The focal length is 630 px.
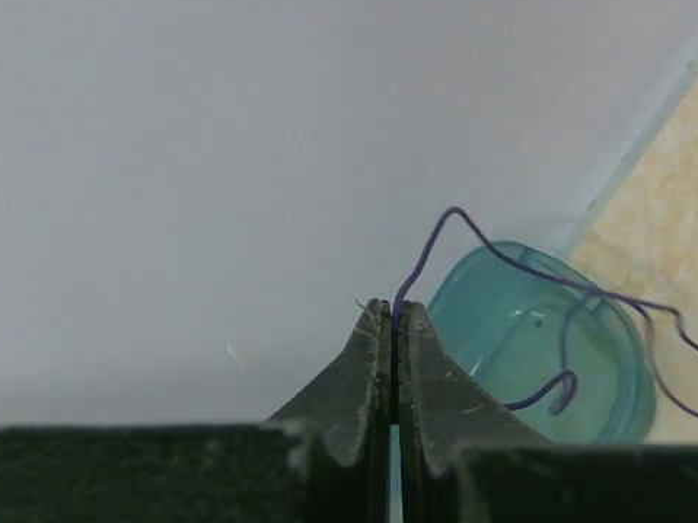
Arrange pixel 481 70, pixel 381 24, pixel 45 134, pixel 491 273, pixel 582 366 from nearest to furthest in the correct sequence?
pixel 45 134, pixel 381 24, pixel 481 70, pixel 582 366, pixel 491 273

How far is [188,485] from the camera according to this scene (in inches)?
1.31

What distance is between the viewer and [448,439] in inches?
2.84

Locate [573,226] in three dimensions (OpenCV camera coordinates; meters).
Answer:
(0.231, -0.036, 0.629)

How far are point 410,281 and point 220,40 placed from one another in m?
0.29

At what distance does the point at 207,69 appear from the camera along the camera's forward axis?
46.4 centimetres

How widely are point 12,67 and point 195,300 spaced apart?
0.23 meters

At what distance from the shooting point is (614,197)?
59.8cm

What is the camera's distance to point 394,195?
56.7cm

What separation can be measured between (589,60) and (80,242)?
18.18 inches

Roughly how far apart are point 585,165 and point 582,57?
112 millimetres

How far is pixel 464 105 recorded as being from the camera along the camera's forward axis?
0.54 meters

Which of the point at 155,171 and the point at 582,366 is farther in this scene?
the point at 582,366

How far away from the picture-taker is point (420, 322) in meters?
0.12

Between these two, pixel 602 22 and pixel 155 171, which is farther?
pixel 602 22

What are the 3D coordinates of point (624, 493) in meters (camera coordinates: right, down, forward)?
(0.014, 0.012, 0.031)

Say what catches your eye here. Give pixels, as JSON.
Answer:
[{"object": "single thin purple cable", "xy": [644, 315]}]

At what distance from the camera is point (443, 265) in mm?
627
